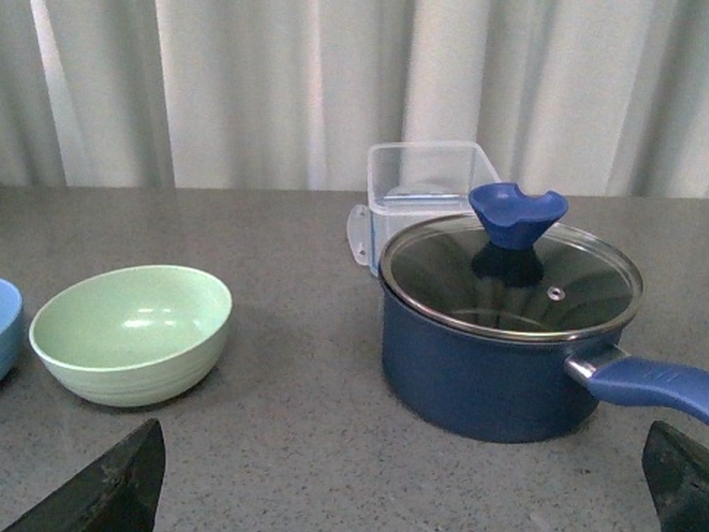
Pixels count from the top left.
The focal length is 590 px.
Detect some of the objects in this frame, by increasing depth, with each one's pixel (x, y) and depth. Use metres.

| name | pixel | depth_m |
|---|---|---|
| green bowl | [141, 334] | 0.455 |
| clear plastic container | [409, 183] | 0.730 |

